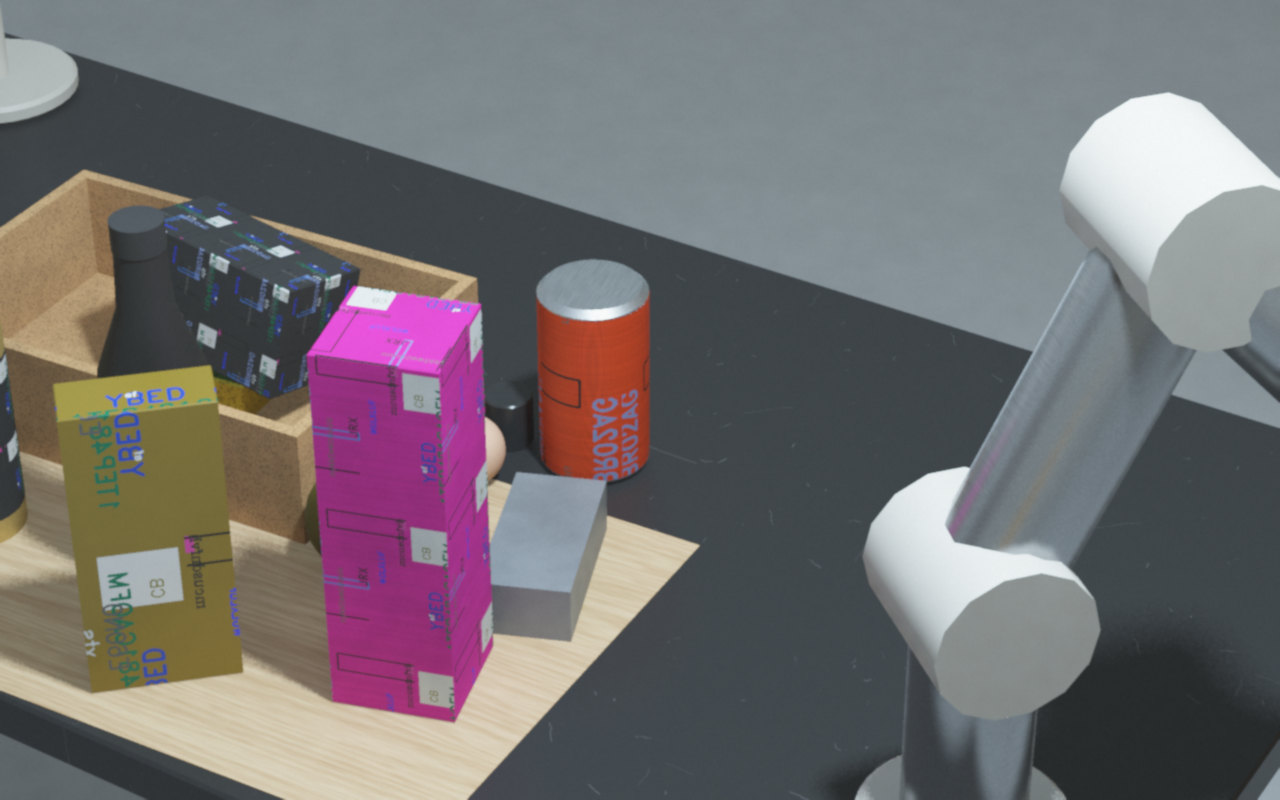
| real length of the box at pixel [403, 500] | 0.2 m. |
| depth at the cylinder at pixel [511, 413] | 1.8 m. |
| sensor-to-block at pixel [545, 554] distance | 1.7 m. |
